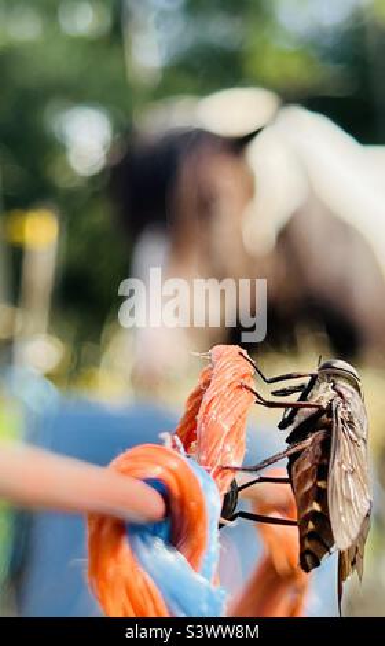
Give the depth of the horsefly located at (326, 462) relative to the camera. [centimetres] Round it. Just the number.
15
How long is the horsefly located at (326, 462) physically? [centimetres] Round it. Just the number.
2
